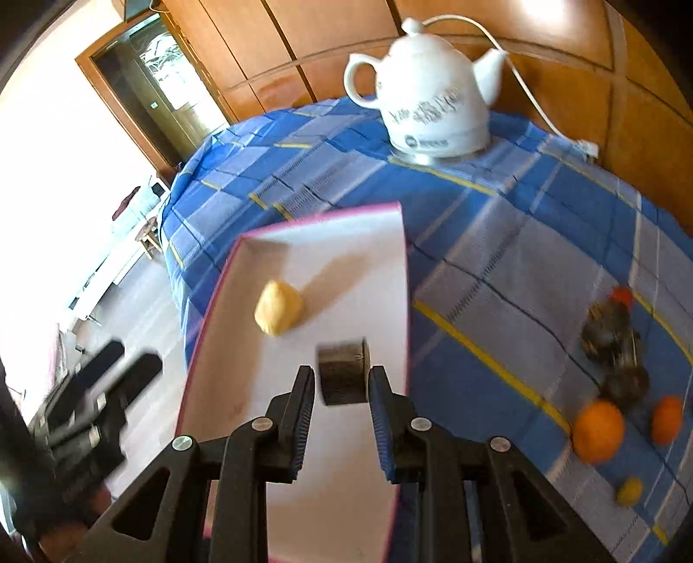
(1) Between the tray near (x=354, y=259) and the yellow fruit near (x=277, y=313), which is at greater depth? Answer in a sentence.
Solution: From the camera's viewpoint, the farther of the tray near (x=354, y=259) and the yellow fruit near (x=277, y=313) is the tray.
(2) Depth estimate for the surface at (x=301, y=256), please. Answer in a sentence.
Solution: From the viewpoint of this photo, the surface at (x=301, y=256) is 27.4 cm away.
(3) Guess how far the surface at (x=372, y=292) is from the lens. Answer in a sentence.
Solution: From the look of it, the surface at (x=372, y=292) is 22.2 cm from the camera.
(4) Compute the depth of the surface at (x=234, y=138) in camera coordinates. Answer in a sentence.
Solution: The surface at (x=234, y=138) lies at roughly 64.8 cm from the camera.
